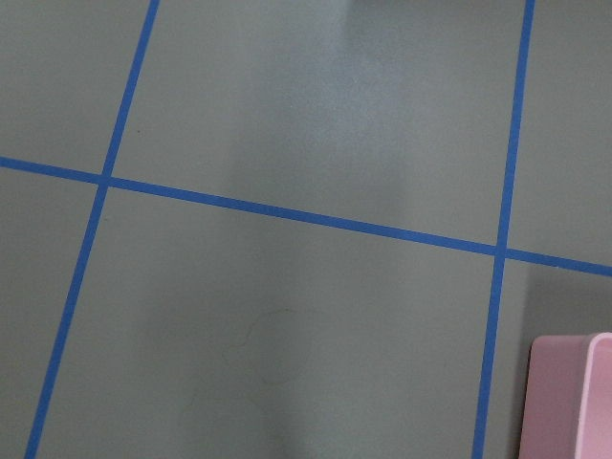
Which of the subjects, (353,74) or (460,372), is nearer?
(460,372)

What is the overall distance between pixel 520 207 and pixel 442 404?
0.675 ft

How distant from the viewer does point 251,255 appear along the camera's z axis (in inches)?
17.07

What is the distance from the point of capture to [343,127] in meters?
0.454

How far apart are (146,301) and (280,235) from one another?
14.4 cm

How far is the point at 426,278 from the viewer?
1.411ft

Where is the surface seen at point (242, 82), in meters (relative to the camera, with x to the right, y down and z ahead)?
(-0.068, -0.152, 0.461)

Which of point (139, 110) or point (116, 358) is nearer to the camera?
point (116, 358)

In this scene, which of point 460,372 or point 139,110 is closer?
point 460,372

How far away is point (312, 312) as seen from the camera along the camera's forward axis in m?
0.425

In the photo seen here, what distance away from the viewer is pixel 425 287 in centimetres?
42.9

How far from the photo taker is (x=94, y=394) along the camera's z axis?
1.354ft

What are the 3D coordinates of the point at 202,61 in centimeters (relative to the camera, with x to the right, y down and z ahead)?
(-11.0, -17.5, 46.5)

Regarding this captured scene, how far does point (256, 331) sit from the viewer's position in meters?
0.422

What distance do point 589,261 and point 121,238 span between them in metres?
0.460

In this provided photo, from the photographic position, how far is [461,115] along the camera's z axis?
0.456 meters

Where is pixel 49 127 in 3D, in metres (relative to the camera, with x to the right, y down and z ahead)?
(-0.265, -0.103, 0.453)

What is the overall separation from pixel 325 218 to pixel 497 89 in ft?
0.743

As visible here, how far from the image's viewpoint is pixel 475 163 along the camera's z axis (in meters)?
0.448

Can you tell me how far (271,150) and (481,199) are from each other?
21.7 cm

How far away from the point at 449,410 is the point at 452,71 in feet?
1.113
